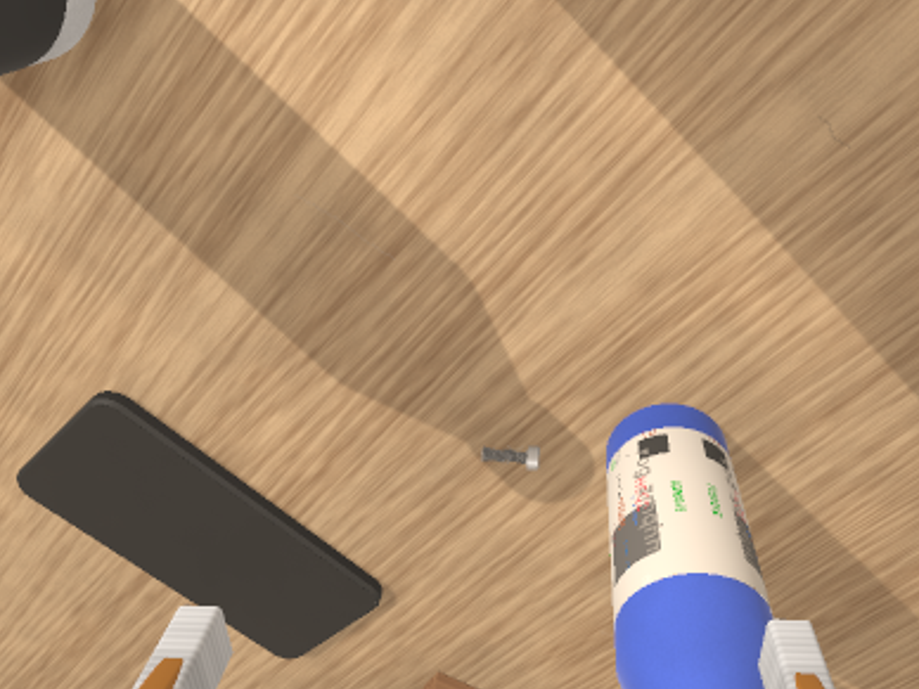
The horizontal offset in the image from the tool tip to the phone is 13.8 cm to the left.
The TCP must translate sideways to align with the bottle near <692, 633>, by 4.8 cm to the right.
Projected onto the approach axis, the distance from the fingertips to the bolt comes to 13.9 cm.
